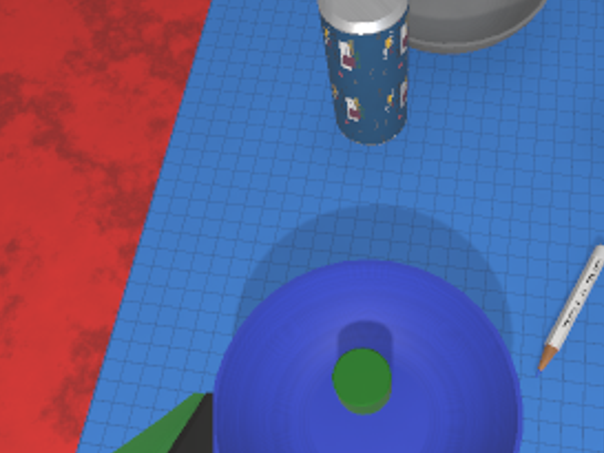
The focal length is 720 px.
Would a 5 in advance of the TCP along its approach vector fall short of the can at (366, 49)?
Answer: yes
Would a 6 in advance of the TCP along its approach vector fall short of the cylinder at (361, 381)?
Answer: yes
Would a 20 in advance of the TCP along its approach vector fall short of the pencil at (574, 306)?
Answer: no
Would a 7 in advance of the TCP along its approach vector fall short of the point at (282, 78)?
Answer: yes
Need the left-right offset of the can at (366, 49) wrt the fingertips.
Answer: left 1.9 cm
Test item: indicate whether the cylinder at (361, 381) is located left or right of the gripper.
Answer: left
